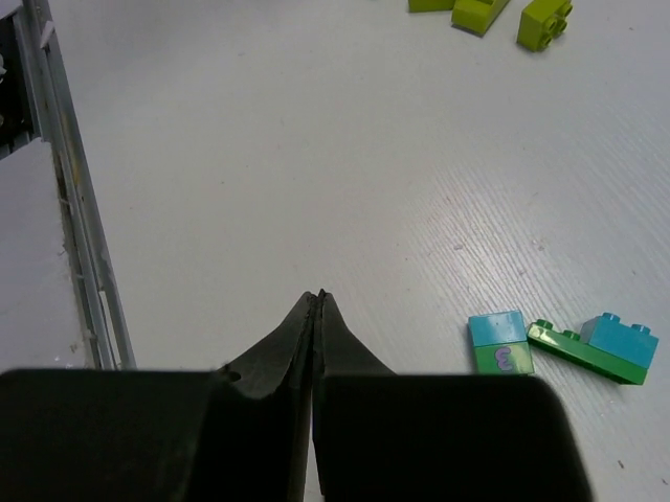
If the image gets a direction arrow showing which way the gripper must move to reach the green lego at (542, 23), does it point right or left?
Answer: Right.
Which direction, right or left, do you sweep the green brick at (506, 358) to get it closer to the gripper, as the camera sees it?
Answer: Left.
